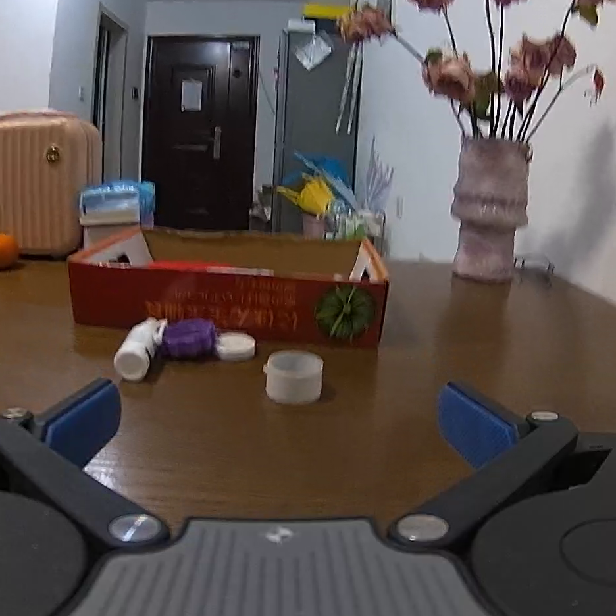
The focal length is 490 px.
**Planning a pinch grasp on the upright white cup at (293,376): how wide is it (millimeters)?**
Around 44 mm

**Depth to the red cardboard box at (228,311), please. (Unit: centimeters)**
Around 47.4 cm

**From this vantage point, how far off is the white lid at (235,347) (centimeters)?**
Around 44.4 cm

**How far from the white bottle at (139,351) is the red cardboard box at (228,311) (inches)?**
Around 4.5 in

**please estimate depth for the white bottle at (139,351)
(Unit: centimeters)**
Around 38.3 cm

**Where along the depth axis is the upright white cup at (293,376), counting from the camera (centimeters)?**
Around 36.7 cm

